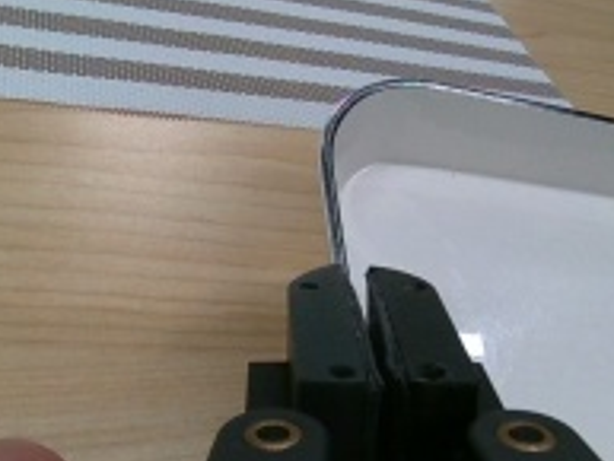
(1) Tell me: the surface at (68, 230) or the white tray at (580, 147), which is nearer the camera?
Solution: The surface at (68, 230).
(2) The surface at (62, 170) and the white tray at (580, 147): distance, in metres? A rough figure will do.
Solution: Around 0.14 metres.
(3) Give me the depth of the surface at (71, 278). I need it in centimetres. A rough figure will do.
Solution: Around 15 centimetres.
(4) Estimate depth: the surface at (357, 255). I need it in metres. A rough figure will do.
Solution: Around 0.17 metres.
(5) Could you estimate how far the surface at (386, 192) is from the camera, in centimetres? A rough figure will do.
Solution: Around 19 centimetres.
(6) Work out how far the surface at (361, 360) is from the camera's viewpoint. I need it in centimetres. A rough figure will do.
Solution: Around 8 centimetres.
